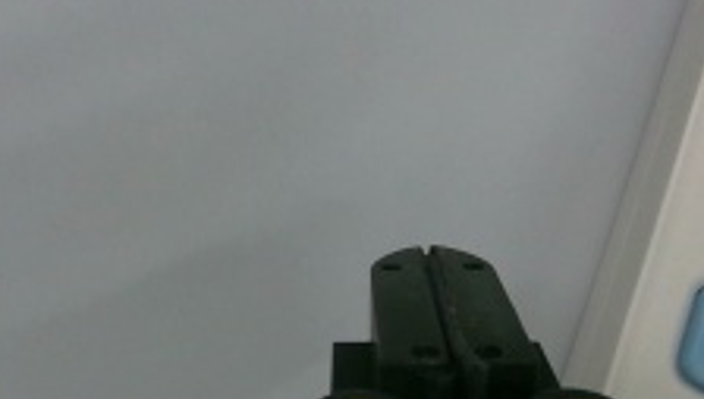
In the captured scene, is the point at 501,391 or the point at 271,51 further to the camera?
the point at 271,51

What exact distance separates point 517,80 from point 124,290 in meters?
0.101

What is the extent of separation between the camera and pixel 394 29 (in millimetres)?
167

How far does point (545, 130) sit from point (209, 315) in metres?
0.086

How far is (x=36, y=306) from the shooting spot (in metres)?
0.143

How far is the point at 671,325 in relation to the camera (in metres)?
0.112

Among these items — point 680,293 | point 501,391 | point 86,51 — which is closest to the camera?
point 501,391

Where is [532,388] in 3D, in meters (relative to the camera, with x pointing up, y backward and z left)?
(-0.022, -0.076, -0.021)

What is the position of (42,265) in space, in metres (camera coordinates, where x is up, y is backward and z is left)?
(-0.014, -0.146, 0.066)

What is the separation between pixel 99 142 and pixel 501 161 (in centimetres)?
9.1

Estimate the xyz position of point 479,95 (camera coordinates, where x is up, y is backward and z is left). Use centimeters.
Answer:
(2.4, -16.1, -3.0)

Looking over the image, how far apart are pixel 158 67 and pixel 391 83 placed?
2.13 inches

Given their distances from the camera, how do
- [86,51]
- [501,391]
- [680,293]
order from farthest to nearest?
[86,51], [680,293], [501,391]

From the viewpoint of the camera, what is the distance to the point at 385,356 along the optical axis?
3.06 inches

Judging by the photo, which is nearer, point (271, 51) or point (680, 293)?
point (680, 293)

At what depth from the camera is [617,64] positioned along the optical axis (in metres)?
0.165

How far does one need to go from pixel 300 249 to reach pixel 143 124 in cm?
4.7

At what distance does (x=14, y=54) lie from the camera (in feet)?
0.537

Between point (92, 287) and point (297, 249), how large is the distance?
44mm

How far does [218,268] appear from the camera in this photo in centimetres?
14.7

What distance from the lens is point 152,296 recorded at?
0.144m

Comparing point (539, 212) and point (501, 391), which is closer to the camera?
point (501, 391)

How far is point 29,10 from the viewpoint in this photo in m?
0.168
